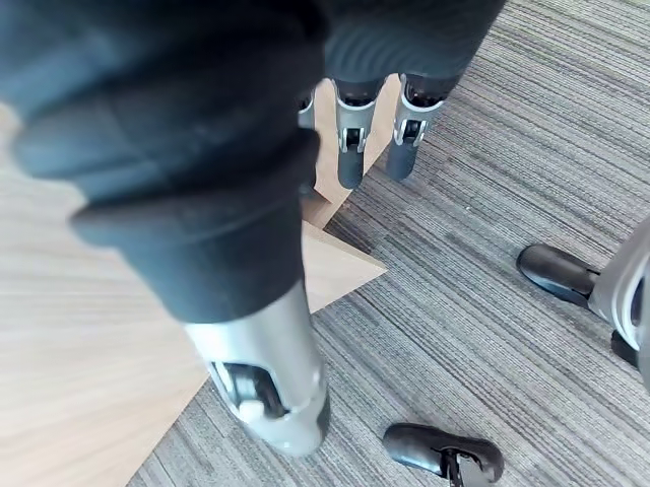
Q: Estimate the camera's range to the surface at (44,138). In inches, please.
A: 1.6 in
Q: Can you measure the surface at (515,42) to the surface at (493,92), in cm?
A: 10.5 cm
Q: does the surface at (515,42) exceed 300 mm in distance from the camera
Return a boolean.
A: true
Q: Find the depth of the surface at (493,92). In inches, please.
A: 22.4 in
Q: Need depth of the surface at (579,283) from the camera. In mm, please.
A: 468 mm
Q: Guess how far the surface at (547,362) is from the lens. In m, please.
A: 0.492 m
